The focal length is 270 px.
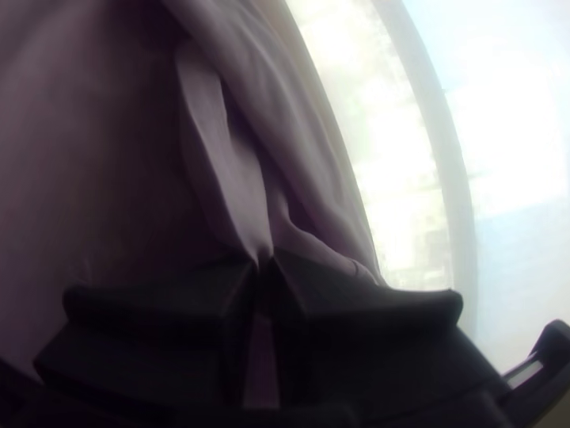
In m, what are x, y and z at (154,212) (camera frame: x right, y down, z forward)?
(-0.057, 0.001, 0.111)

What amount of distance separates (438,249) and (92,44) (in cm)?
63.3

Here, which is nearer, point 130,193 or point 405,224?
point 130,193

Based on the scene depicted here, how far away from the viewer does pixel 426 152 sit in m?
0.47

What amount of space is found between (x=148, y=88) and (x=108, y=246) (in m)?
0.08

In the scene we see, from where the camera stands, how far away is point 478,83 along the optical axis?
37.5cm

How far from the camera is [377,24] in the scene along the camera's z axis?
40.5 centimetres

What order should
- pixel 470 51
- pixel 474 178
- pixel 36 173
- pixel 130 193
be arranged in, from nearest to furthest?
pixel 36 173 → pixel 130 193 → pixel 470 51 → pixel 474 178

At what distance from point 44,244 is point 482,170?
0.61 metres

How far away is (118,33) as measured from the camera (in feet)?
0.32

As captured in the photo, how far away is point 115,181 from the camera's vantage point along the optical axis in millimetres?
97

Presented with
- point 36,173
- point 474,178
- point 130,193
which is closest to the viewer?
point 36,173

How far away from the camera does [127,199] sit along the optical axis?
0.10 m

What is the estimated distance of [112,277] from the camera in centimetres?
9.1

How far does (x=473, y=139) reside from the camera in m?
0.42

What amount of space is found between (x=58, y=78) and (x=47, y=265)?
7.8 cm

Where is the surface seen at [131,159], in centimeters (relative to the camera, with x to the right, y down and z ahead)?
(-6.8, -2.3, 10.5)

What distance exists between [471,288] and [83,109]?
710 millimetres

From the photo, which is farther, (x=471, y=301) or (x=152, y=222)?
(x=471, y=301)

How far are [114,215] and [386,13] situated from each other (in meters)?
0.55

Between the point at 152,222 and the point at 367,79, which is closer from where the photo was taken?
the point at 152,222

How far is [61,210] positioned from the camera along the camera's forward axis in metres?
0.08

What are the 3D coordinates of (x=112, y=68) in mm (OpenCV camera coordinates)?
(-82, -68, 97)
